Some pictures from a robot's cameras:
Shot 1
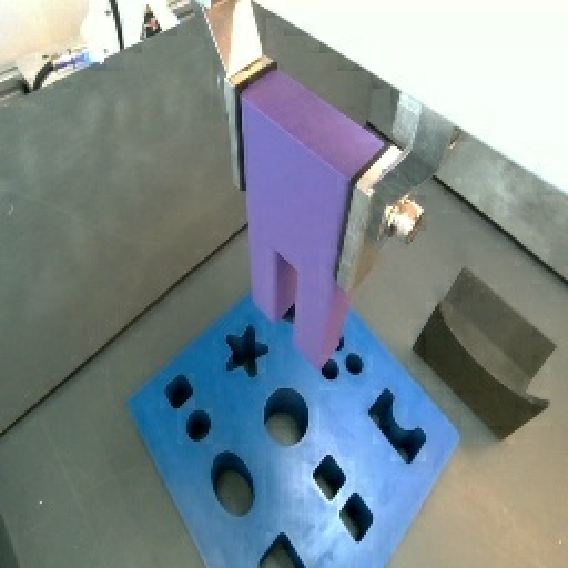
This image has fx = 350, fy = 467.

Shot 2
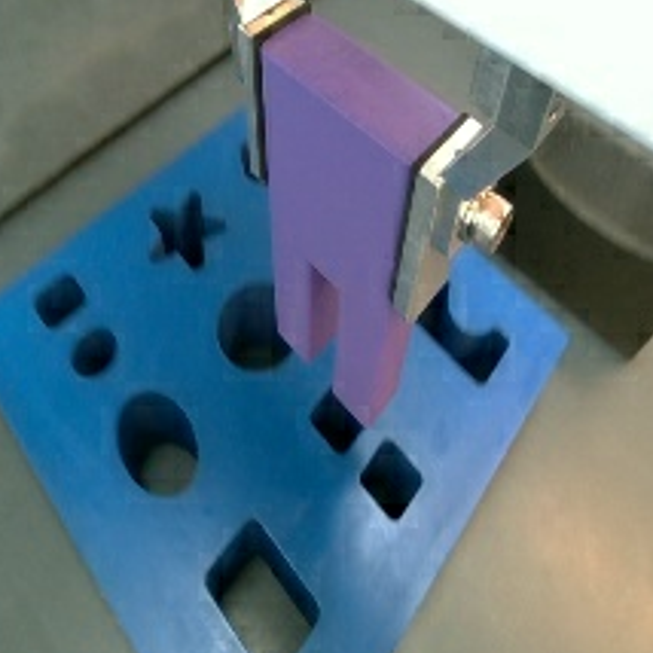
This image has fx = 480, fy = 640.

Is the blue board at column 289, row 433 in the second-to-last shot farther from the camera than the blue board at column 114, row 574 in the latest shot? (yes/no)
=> Yes.
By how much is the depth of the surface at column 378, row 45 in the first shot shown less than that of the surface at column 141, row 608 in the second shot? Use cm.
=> 11.1 cm.
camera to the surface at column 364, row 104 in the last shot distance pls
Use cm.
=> 12.0 cm.
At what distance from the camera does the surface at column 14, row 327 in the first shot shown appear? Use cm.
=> 31.7 cm.
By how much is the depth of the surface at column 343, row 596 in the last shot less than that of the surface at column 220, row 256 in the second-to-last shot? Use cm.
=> 27.8 cm.
